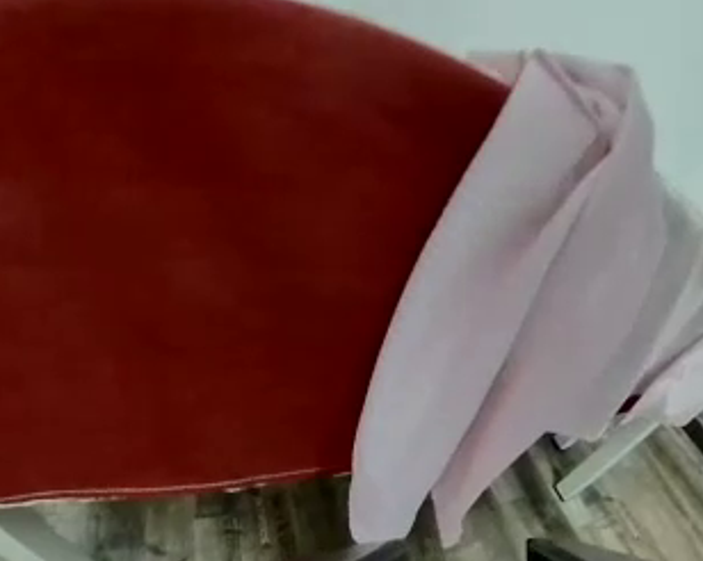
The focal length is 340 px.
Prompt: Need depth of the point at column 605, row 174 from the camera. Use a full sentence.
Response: The distance from the camera to the point at column 605, row 174 is 5 in.

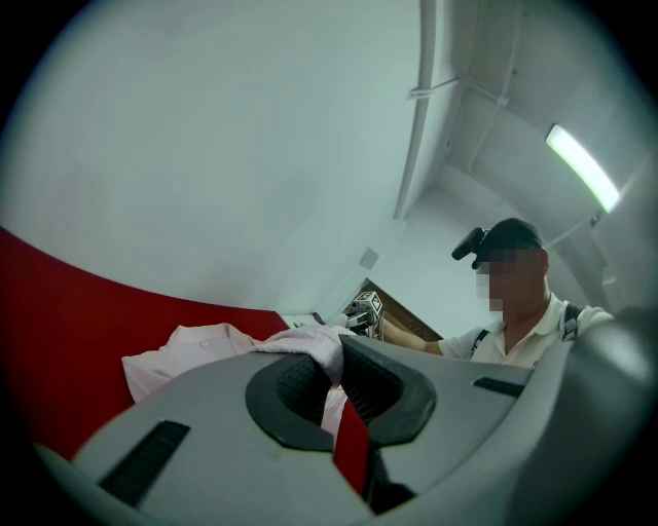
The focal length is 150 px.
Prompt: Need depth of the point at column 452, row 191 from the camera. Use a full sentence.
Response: The distance from the camera to the point at column 452, row 191 is 69 in.

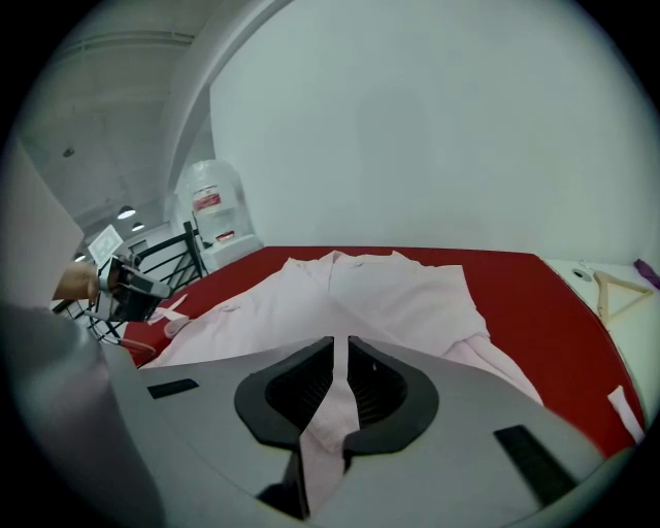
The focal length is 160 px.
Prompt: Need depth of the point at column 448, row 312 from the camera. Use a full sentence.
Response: The distance from the camera to the point at column 448, row 312 is 7 in.

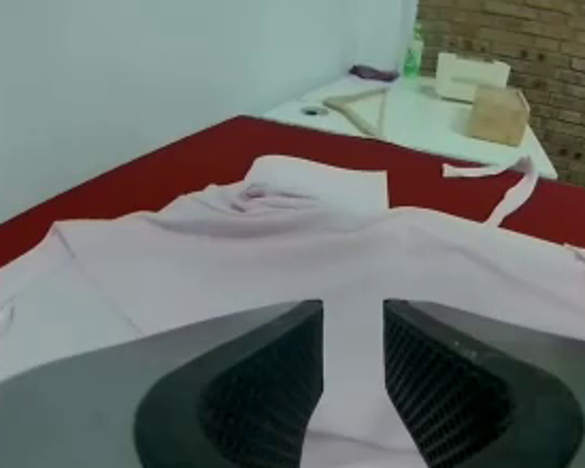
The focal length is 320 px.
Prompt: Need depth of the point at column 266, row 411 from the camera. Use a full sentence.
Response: The distance from the camera to the point at column 266, row 411 is 4 in.

